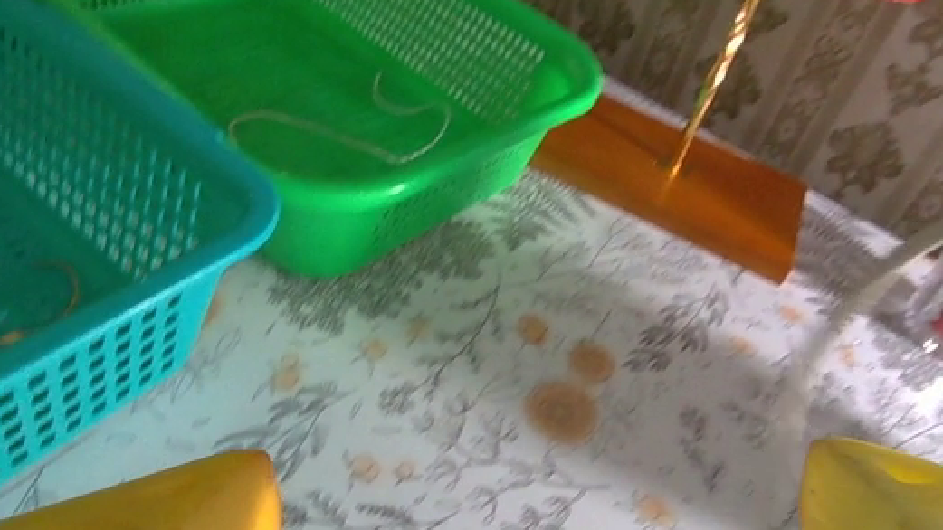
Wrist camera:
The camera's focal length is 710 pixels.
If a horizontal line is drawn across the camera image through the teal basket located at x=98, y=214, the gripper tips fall below it.
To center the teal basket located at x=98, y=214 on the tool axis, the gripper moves 0.22 m left and 0.08 m down.
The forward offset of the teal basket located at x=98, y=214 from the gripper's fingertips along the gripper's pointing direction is 0.25 m.
